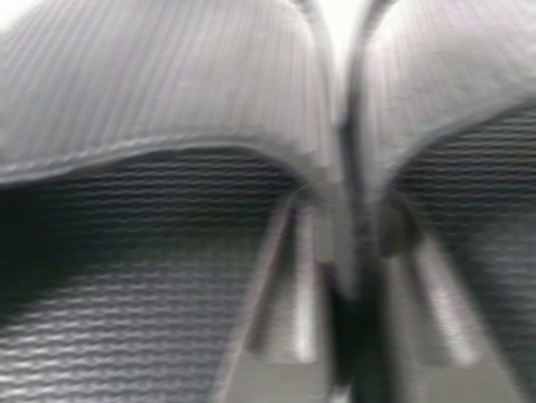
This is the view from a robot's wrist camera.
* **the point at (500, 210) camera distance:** 16.0 centimeters
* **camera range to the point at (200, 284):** 15.9 centimeters
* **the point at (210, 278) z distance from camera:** 15.9 centimeters
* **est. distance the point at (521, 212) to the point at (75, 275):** 13.5 centimeters
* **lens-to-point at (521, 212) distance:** 16.0 centimeters
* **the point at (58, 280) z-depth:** 16.2 centimeters
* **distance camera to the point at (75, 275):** 16.2 centimeters
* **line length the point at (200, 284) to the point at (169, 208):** 2.7 centimeters
